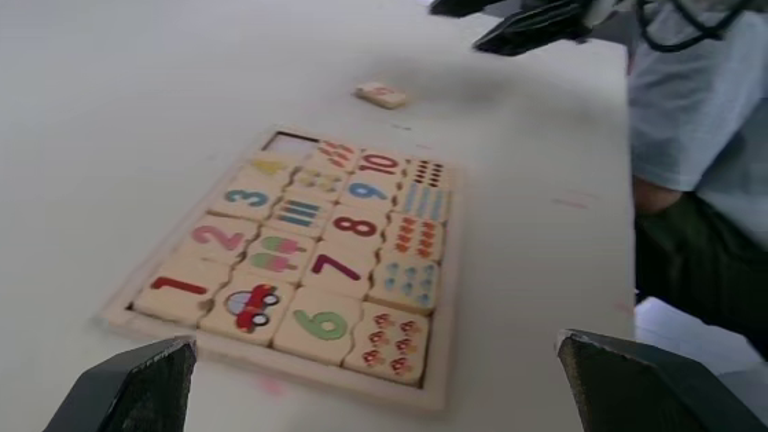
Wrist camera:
Should a centred tool travel towards or away from the left side of the frame to grab the grey shirt at pixel [699, 99]? Answer: away from
If the grey shirt at pixel [699, 99] were dragged vertically to the bottom of the photo, would the bottom-left quarter contain it? Answer: no
